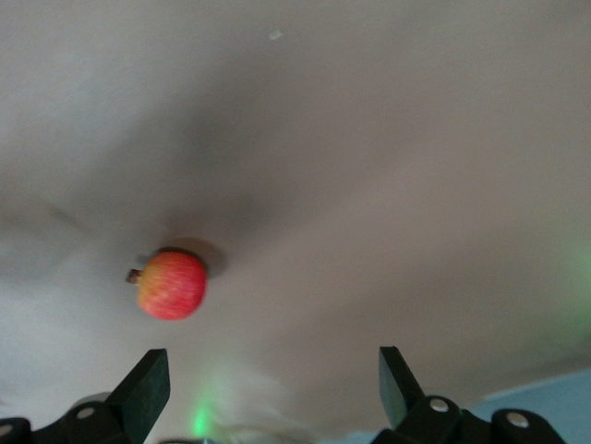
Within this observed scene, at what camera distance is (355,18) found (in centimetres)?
25.9

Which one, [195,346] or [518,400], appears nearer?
[195,346]

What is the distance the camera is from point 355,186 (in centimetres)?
35.8

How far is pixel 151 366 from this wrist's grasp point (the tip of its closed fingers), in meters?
0.054

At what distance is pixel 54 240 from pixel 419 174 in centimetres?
40.4

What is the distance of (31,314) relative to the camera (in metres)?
0.491

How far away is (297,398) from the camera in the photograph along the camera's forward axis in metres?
0.677

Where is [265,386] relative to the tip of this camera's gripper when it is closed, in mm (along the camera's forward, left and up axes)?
(479, 47, -234)

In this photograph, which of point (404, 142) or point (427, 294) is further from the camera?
point (427, 294)

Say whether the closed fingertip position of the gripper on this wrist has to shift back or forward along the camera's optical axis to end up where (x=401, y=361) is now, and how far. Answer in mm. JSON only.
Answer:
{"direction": "back", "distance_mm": 30}

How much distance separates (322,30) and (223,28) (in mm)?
74

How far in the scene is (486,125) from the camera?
1.030 ft

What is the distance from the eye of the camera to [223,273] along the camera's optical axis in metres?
0.444

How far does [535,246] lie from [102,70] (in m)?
0.478

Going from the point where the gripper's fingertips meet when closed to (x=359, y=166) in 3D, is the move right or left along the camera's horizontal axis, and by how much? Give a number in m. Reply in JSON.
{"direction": "right", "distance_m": 0.070}

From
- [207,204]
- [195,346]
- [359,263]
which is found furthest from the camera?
[195,346]

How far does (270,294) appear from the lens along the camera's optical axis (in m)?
0.474

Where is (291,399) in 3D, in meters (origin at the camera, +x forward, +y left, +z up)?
(0.680, 0.012, -0.336)

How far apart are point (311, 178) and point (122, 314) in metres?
0.340

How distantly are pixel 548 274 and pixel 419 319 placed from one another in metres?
0.171

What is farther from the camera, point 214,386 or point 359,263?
point 214,386

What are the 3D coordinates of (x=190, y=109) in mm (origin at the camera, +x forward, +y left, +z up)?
(305, 92, 97)

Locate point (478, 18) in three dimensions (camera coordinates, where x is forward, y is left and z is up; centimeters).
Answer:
(25.9, -13.3, 15.0)

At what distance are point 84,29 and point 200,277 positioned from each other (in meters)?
0.254

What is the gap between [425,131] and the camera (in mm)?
319

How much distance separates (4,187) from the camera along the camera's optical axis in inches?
13.98

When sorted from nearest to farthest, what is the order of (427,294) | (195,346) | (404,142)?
1. (404,142)
2. (427,294)
3. (195,346)
